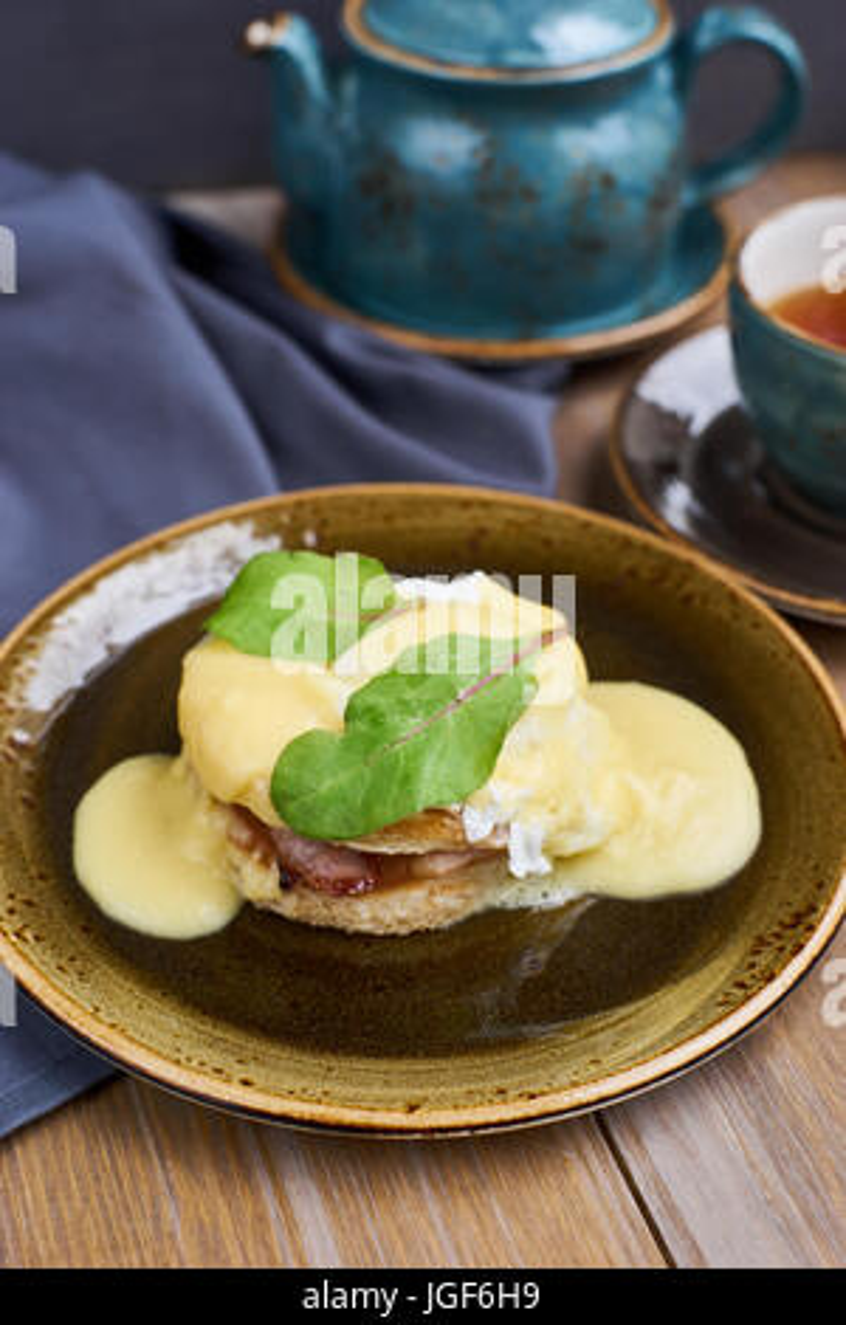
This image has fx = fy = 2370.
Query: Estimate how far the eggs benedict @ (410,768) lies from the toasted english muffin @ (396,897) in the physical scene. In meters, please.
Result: It's about 0.042 m.
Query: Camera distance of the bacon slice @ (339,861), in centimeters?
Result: Approximately 59.2 cm.
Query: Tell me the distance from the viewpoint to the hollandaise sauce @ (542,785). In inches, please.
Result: 23.3 in or so.
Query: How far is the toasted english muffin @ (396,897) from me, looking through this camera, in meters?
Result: The camera is 0.596 m from the toasted english muffin @ (396,897).
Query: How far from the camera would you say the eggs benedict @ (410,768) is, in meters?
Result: It's 0.571 m away.
